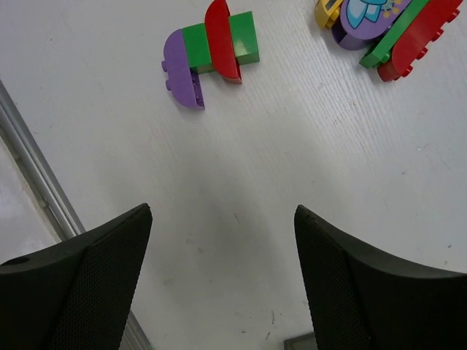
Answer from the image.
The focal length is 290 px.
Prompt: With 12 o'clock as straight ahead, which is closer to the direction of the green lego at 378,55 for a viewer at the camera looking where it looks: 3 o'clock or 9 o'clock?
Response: 3 o'clock

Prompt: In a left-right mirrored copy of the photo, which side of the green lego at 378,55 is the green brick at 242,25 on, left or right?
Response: right

